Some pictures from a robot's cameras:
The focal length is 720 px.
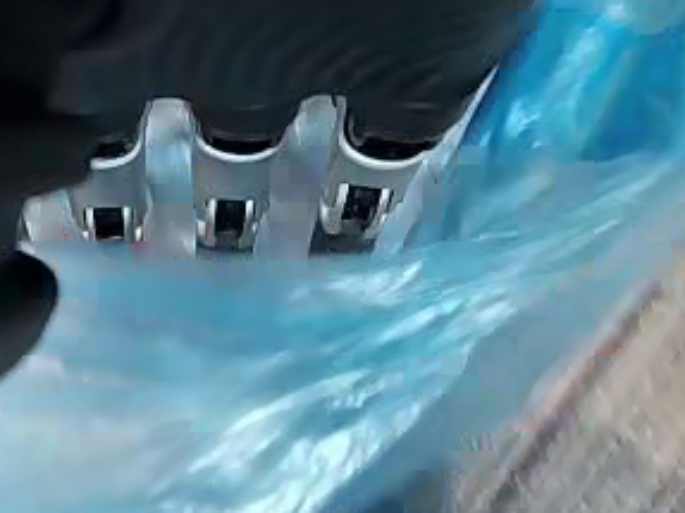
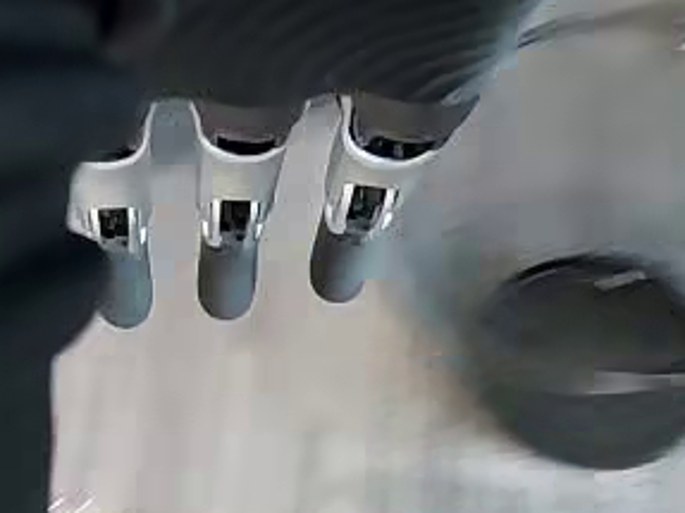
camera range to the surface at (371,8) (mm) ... 79
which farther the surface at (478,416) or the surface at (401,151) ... surface at (478,416)
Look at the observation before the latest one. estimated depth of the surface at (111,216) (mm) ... 141
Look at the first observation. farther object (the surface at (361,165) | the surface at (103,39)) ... surface at (361,165)
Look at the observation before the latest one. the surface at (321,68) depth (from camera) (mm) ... 85
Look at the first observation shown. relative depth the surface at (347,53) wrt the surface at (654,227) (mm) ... -91
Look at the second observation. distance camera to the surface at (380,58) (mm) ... 87
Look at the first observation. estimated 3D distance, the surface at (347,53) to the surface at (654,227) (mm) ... 114
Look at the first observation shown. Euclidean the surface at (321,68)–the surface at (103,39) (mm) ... 28
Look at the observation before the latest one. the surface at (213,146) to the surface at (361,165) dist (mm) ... 26
